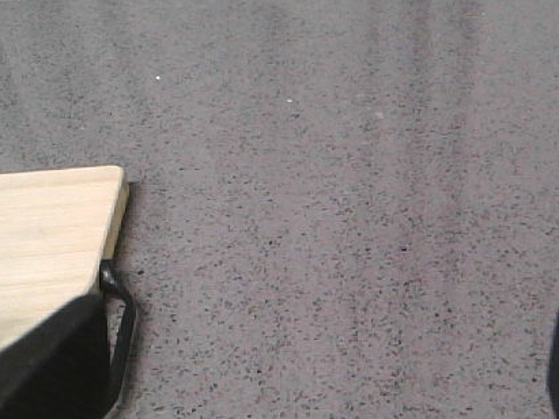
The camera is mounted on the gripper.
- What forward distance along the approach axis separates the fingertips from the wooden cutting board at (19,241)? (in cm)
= 24
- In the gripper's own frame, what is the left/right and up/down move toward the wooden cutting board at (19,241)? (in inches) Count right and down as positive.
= (-7, 4)
